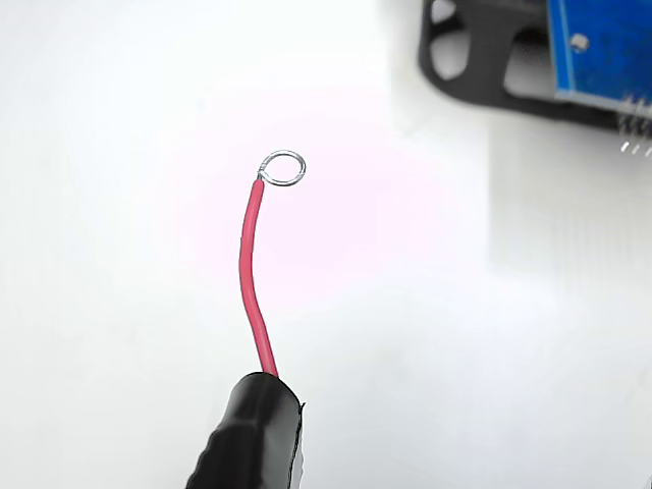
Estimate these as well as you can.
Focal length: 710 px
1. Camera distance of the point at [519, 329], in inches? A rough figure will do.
11
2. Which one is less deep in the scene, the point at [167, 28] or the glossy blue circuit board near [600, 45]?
glossy blue circuit board near [600, 45]
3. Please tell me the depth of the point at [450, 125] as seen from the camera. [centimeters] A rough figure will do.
34
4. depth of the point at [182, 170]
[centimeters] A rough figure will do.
33
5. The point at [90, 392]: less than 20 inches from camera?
yep
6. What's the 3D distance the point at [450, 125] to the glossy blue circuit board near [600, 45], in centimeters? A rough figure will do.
10
